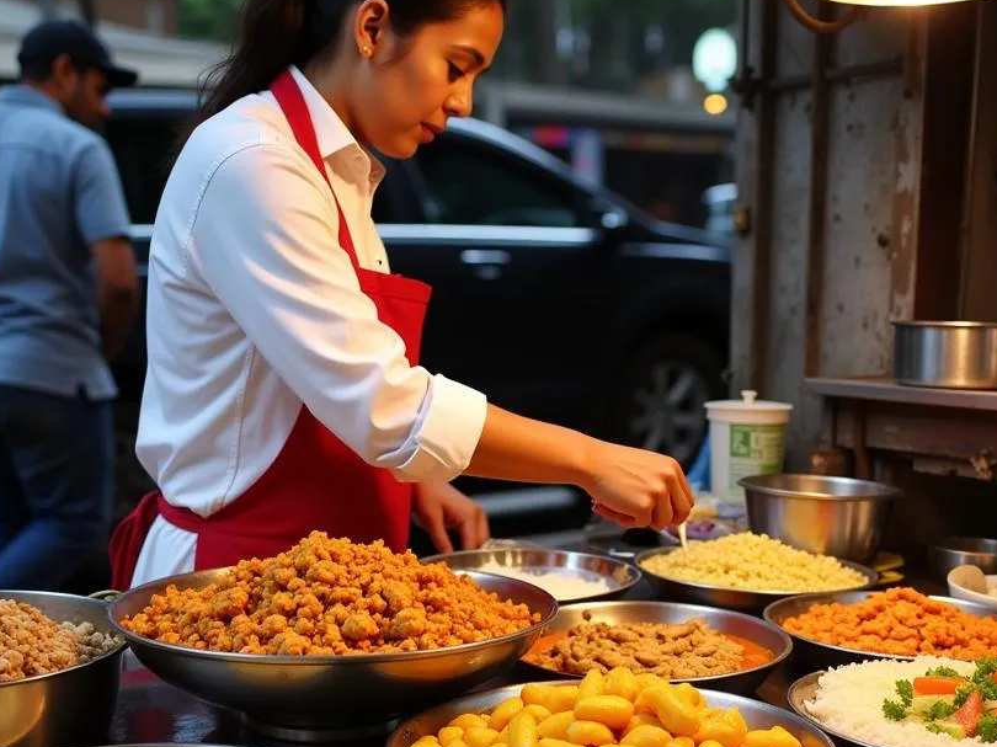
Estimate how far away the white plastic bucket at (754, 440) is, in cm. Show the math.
Edge pixels: (742, 391), (742, 504)
Actual size ≈ 32.8 cm
Apparent size = 504 - 391 = 113 px
Focal length ≈ 1250 px
Distance from the camera = focal length · actual size / apparent size = 1250 · 32.8 / 113 = 362.8 cm
